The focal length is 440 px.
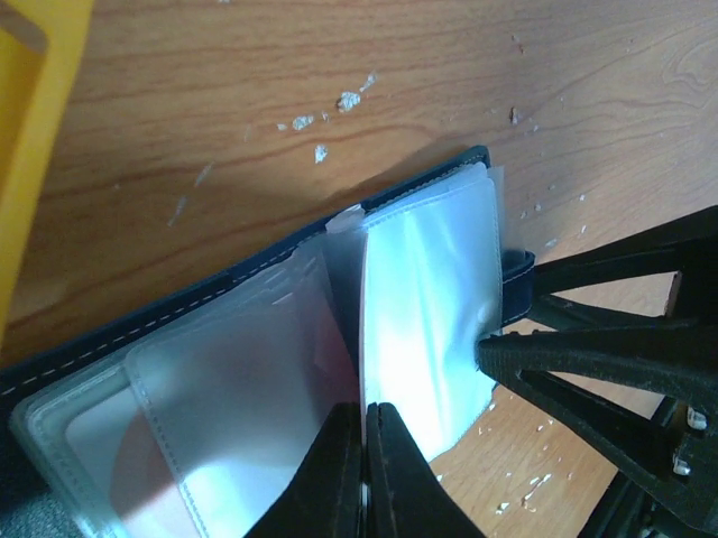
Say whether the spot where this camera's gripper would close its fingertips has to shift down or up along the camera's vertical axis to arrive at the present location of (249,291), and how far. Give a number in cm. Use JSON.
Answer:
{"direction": "up", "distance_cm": 3.0}

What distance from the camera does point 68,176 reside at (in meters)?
0.077

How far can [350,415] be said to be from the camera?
0.086 m

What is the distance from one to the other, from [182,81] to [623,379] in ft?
0.429

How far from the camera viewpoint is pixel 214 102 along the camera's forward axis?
0.091 metres

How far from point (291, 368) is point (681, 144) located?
346 mm

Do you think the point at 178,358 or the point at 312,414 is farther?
the point at 312,414

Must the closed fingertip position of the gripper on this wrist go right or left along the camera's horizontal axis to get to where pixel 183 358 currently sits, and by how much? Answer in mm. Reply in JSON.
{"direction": "left", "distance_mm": 38}

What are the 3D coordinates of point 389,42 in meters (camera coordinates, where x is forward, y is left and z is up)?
(0.119, -0.009, 0.062)

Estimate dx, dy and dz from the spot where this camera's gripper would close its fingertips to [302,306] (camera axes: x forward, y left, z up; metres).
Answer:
(0.015, 0.015, 0.026)

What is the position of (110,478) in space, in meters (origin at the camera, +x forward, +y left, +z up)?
(0.088, 0.049, -0.042)

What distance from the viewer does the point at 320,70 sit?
106 mm

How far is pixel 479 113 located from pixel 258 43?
85 millimetres

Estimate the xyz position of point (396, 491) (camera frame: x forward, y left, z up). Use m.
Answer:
(0.059, -0.006, -0.030)

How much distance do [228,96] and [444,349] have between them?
0.324 feet

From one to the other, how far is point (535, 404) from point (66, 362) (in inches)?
5.46

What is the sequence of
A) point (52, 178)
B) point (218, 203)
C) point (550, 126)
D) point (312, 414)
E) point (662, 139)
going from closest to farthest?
point (52, 178) → point (218, 203) → point (312, 414) → point (550, 126) → point (662, 139)

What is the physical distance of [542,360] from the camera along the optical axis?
0.448 ft

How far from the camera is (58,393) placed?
78 mm

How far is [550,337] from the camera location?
13.6cm

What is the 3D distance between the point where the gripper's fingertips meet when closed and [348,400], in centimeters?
2.8

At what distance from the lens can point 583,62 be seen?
19.4cm

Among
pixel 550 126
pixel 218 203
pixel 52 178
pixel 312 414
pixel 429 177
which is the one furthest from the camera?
pixel 550 126

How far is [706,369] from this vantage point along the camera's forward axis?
0.102 m

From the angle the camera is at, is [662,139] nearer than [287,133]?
No

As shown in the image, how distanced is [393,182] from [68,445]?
10.0 centimetres

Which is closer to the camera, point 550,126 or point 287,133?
point 287,133
